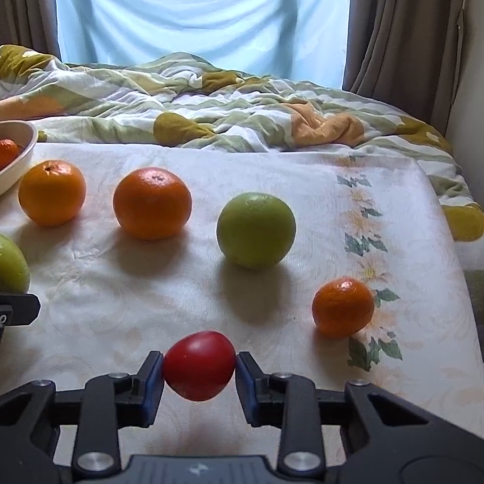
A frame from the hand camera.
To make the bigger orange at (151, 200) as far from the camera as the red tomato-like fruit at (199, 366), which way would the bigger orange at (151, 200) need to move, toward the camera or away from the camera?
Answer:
Toward the camera.
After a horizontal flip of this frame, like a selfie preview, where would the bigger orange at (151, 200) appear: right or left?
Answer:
Right.
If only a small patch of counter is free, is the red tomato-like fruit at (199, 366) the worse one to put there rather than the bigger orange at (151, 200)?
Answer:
No.
